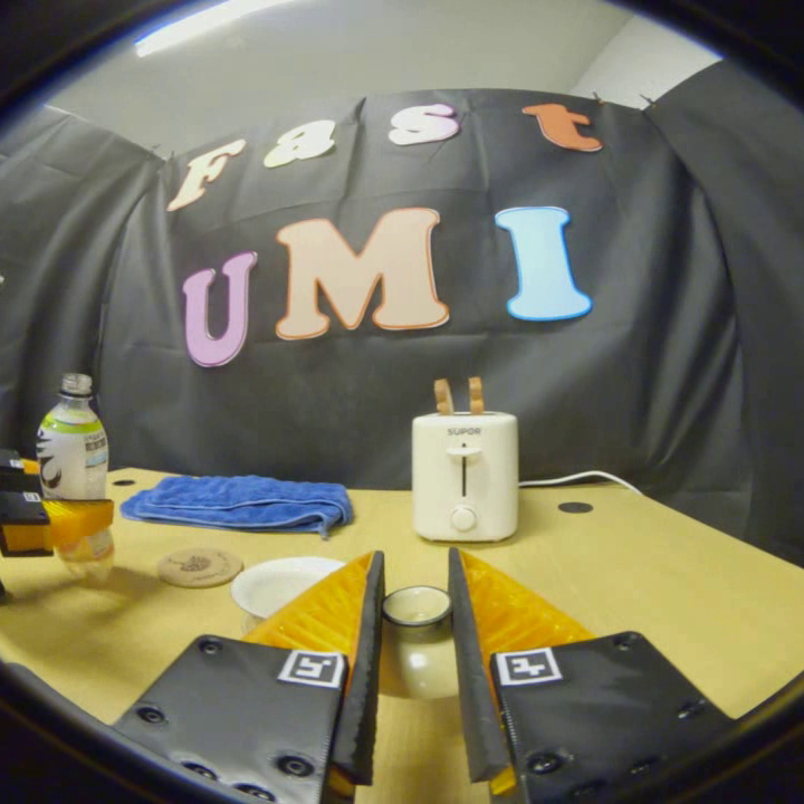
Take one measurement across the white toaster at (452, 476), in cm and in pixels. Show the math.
Physical size ≈ 12.5 cm
Endpoints: (412, 476), (517, 476)
Size in the image = 517 - 412 = 105 px
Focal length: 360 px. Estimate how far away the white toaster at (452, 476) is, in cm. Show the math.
Depth = focal length · physical size / size in the image = 360 · 12.5 / 105 = 42.9 cm
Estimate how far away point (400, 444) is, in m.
0.754
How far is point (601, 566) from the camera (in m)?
0.303
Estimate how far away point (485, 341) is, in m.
0.705
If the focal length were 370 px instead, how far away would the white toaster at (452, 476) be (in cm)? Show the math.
Depth = focal length · physical size / size in the image = 370 · 12.5 / 105 = 44.0 cm
